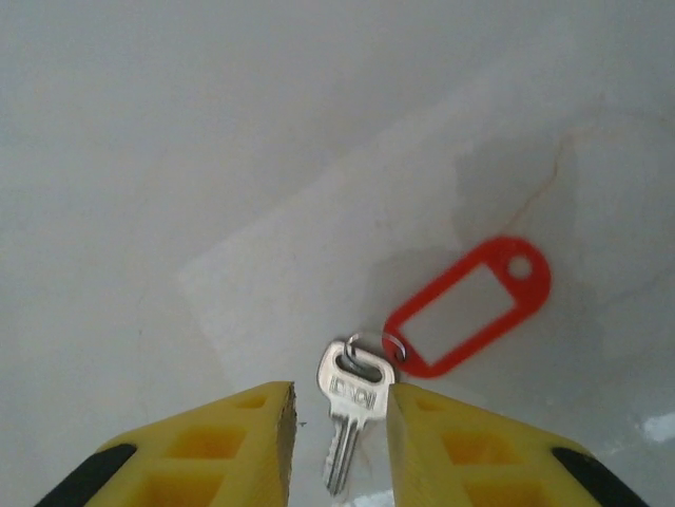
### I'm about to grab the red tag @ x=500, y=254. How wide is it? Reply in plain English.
2.2 centimetres, roughly.

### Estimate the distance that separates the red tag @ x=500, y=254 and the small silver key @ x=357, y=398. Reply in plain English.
6.1 centimetres

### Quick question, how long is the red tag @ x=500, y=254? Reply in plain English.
Around 5.0 centimetres long.

